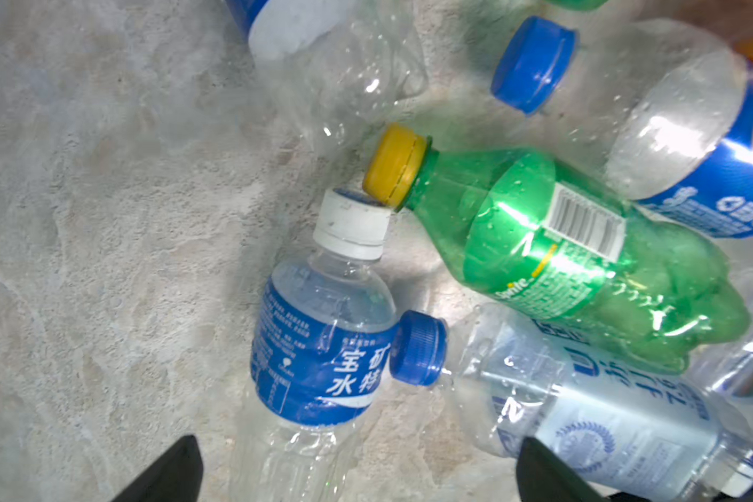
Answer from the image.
Q: If you covered the half of the photo that doesn't show the green bottle at pixel (541, 241), which half would stay visible, right or left?
Options: right | left
A: right
Q: Suppose the blue cap at pixel (541, 49) gets bumped rightward in the photo. Does that move it toward the centre?
Options: yes | no
A: no
Q: If this image were split down the middle into two tiles, which tile would lack the blue cap at pixel (541, 49), left or right?
Options: right | left
A: left
